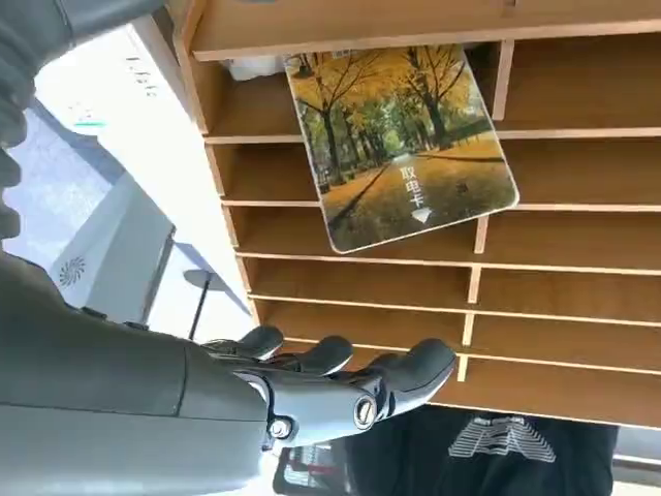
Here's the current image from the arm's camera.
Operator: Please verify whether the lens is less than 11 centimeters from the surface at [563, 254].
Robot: No.
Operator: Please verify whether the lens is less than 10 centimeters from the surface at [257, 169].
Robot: No.
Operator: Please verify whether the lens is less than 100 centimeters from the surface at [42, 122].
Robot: No.
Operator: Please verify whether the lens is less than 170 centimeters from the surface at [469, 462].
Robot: Yes.
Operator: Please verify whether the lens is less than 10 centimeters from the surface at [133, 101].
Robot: No.
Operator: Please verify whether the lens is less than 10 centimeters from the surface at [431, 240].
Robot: No.
